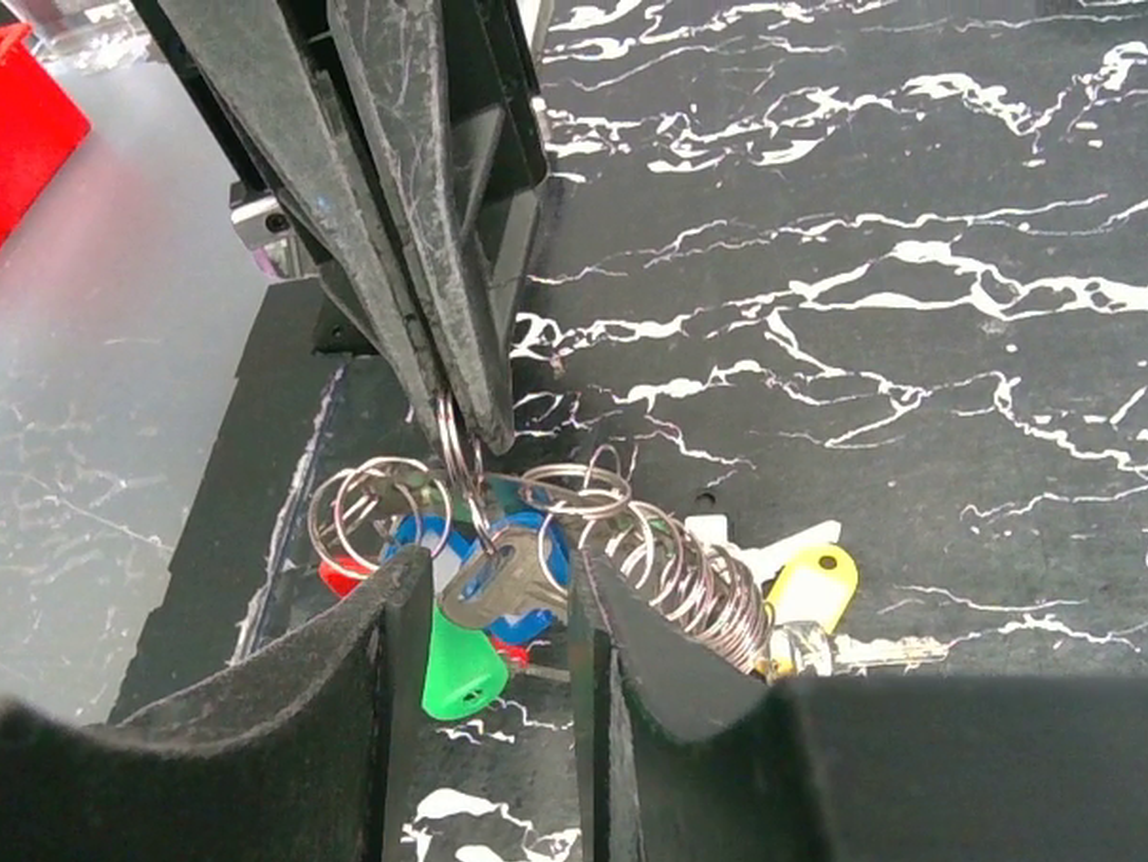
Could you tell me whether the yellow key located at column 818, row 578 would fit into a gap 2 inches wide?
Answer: Yes
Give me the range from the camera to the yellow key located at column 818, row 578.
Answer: 10.5 inches
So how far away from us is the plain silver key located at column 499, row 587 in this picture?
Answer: 6.6 inches
